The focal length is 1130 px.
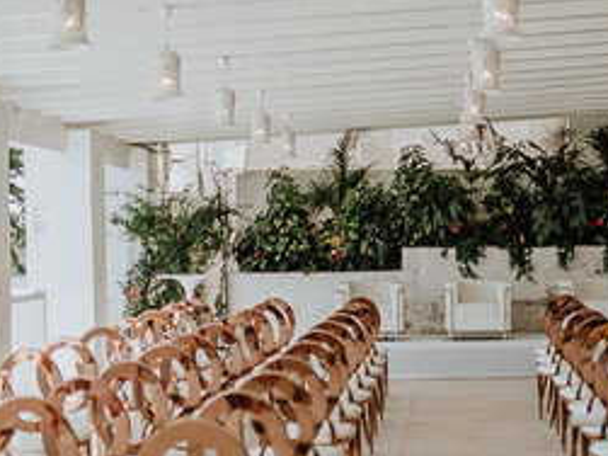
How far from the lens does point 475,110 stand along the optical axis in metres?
9.80

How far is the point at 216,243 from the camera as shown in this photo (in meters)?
15.6

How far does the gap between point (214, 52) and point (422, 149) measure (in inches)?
314

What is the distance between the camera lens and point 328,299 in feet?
49.6

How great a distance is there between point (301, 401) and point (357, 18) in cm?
380

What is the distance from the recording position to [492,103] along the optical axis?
1335 centimetres

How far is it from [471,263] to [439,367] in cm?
246

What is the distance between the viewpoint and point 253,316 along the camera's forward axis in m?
9.73

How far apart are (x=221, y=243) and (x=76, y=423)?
352 inches

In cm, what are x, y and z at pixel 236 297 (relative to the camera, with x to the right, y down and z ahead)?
(-89, 94, 1564)

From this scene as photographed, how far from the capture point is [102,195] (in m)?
13.5

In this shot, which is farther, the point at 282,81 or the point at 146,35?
the point at 282,81

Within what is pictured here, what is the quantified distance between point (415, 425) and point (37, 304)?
4.83 m

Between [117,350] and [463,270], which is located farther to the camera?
[463,270]

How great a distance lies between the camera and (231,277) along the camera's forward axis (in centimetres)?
1570

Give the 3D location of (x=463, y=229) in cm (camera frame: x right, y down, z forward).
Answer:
(218, 2, 1522)

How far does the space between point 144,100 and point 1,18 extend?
4.02 m

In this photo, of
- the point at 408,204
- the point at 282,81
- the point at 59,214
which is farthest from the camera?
the point at 408,204

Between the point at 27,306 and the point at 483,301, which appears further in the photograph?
the point at 483,301

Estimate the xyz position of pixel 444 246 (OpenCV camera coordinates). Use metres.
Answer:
(1.90, 0.25, 15.16)

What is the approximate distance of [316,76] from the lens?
10.2 metres

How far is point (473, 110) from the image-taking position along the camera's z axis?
9761mm

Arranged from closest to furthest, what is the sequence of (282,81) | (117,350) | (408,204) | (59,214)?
(117,350)
(282,81)
(59,214)
(408,204)
